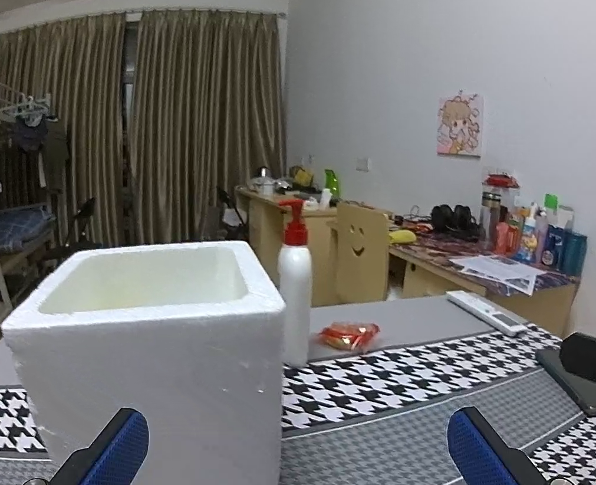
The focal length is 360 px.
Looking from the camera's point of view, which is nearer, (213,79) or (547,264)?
(547,264)

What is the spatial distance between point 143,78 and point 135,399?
387.0 centimetres

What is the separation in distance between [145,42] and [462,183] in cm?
337.2

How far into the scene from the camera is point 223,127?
366.6cm

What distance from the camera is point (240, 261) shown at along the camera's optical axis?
0.962 feet

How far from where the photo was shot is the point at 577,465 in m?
0.229

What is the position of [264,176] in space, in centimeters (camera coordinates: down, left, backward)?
(-64.7, 32.1, -347.8)

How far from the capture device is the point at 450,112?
5.280ft

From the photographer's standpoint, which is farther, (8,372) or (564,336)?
(564,336)

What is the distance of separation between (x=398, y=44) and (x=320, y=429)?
221.5cm

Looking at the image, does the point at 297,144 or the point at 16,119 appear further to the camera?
the point at 297,144

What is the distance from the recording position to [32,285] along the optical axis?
2.637m

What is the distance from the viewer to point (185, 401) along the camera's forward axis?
19.1 centimetres

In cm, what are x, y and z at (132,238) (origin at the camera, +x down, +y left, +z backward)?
(-9.7, 178.4, -365.6)

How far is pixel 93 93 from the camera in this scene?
309.2 cm

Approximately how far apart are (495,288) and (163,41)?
3.819 metres

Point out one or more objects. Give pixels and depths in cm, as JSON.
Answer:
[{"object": "white foam box", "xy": [159, 360], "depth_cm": 18.1}]

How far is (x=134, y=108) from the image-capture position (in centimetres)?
330.2
